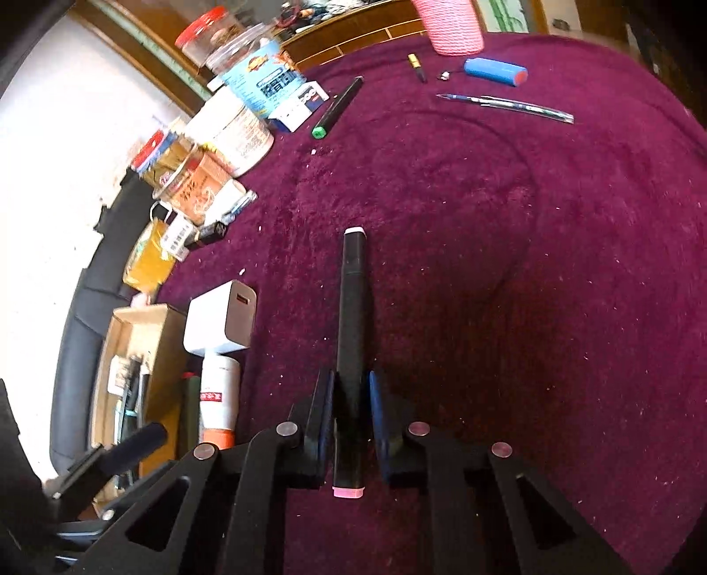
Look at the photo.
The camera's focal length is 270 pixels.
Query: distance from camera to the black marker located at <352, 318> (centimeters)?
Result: 13.7 cm
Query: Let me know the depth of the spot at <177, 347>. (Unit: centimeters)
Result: 19.8 cm
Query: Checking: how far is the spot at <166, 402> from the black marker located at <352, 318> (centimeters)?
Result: 17.6 cm
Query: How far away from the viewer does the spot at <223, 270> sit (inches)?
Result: 9.6 in
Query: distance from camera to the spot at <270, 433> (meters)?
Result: 0.077 m
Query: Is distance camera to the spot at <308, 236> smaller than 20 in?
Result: Yes
